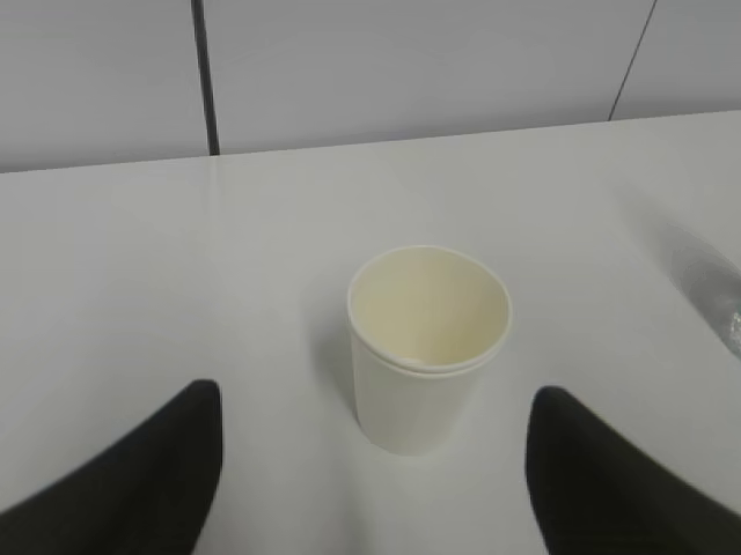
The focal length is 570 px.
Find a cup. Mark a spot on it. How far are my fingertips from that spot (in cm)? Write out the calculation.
Where the fingertips would meet: at (381, 408), depth ≈ 12.0 cm
Cup: at (428, 309), depth ≈ 28.9 cm
Forward = object depth - fingertip depth = 28.9 - 12.0 = 16.9 cm
Right of the fingertips ≈ 2.8 cm
Down from the fingertips ≈ -0.6 cm
Total distance = √(forward² + right² + down²) = √(16.9² + 2.8² + (-0.6)²) = 17.1 cm
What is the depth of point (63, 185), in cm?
43.0
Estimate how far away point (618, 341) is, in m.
0.35
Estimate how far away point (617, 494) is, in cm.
8.3
